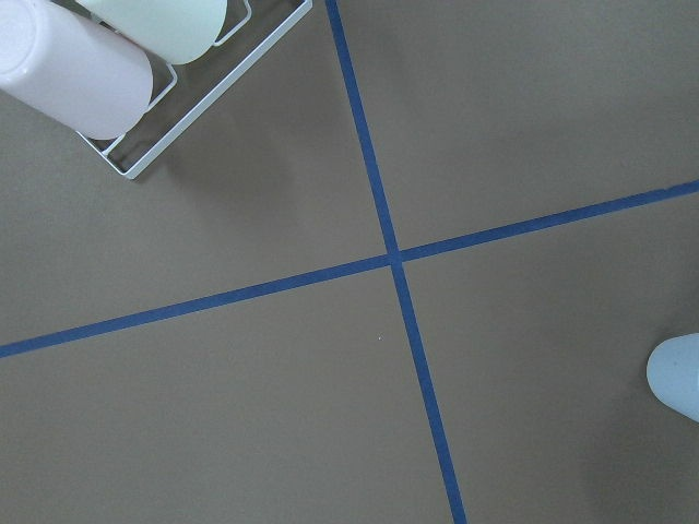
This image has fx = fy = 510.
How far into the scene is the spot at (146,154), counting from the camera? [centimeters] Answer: Somewhere near 43.0 centimeters.
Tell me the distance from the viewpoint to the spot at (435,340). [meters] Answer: Estimated at 0.418 meters.
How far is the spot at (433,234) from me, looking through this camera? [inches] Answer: I'd estimate 16.8 inches.
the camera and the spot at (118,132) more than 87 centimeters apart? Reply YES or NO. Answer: NO
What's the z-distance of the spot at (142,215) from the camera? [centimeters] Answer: 43.7 centimeters or so.
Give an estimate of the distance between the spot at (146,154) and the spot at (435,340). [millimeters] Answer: That's roughly 288 millimeters.
